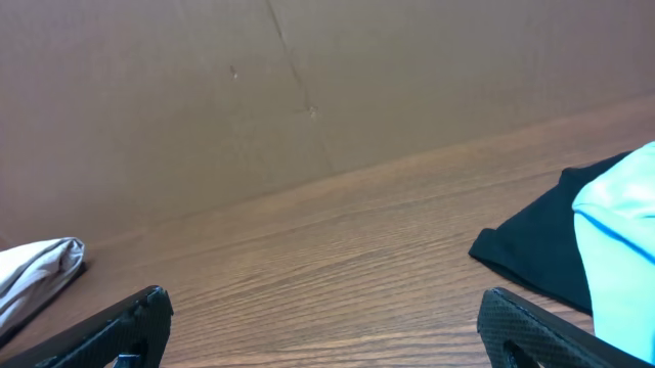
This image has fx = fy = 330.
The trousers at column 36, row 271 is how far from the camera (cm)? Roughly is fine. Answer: 55 cm
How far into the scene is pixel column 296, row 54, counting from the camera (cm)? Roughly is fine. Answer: 55 cm
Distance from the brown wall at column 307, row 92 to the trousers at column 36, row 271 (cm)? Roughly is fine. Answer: 54 cm
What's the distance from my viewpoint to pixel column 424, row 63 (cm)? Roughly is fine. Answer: 54 cm
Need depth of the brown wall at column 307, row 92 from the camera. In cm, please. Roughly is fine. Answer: 58 cm
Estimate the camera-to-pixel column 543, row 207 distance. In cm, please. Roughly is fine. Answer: 37 cm
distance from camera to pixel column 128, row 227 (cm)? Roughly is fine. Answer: 75 cm
